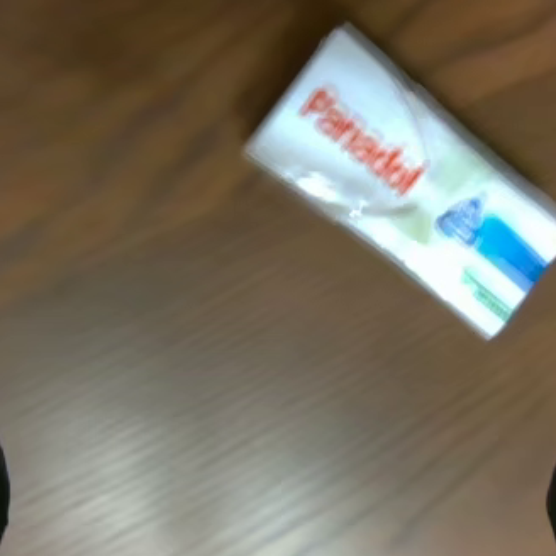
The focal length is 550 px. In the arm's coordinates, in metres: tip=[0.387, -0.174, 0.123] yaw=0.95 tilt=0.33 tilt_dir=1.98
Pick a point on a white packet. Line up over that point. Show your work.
White packet: pixel (358, 141)
Spot straight below the gripper: (222, 324)
Gap right in the image ≈ 0.045 m
Gap up in the image ≈ 0.070 m
Image right, in the arm's axes = (cos(yaw), sin(yaw)) = (cos(0.95), sin(0.95)) = (0.582, 0.813)
Image up, in the arm's axes = (-sin(yaw), cos(yaw)) = (-0.813, 0.582)
Move = gap right × image right + gap up × image up = 0.045 × (0.582, 0.813) + 0.070 × (-0.813, 0.582) = (-0.031, 0.077) m
Target = tip + move = (0.387, -0.174) + (-0.031, 0.077) = (0.356, -0.097) m
Distance to move = √((-0.031)² + 0.077²) = 0.083 m
Lined up before moving (within 0.02 m)? 0.083 ≥ 0.02, so no
